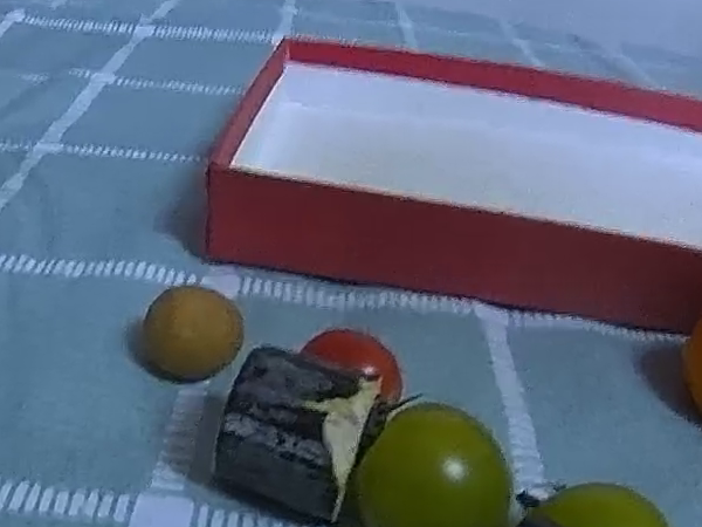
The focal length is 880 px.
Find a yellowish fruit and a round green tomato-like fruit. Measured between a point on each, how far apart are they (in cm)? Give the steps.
Yellowish fruit: at (190, 328), depth ≈ 22.8 cm
Round green tomato-like fruit: at (431, 487), depth ≈ 17.3 cm
Gap across the image ≈ 6.0 cm
Depth gap = 22.8 − 17.3 = 5.5 cm
Total distance = √(gap across the image² + depth gap²) = √(6.0² + 5.5²) = 8.1 cm
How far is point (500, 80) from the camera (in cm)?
41.7
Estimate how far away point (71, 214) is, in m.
0.318
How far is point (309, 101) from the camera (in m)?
0.431
